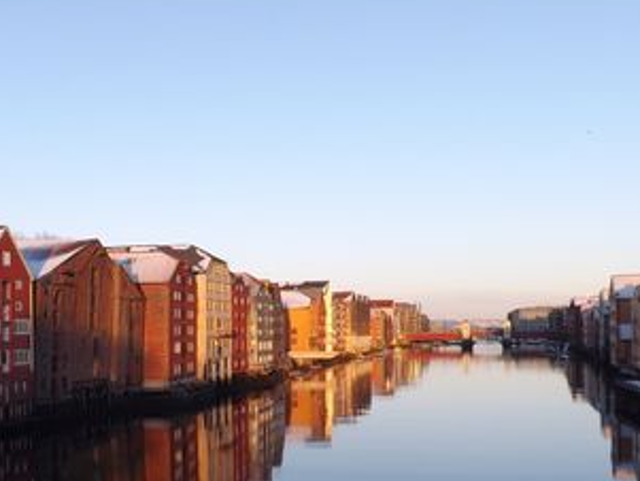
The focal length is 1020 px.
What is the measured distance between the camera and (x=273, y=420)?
76.8 metres

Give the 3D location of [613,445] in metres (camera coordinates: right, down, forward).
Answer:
(16.62, 11.86, 60.88)

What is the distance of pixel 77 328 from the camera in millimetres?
72150

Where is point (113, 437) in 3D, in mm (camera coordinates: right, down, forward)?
(-13060, 12499, 63306)

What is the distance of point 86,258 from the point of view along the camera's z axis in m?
73.8

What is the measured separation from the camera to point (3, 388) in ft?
199

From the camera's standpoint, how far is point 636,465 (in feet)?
174

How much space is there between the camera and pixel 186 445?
5955cm

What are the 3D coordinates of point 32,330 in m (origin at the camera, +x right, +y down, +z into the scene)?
(-18.96, 5.93, 65.69)

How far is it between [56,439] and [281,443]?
1376 centimetres

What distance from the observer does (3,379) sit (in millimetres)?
60871

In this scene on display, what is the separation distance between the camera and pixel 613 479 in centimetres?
4803

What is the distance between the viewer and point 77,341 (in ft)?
236
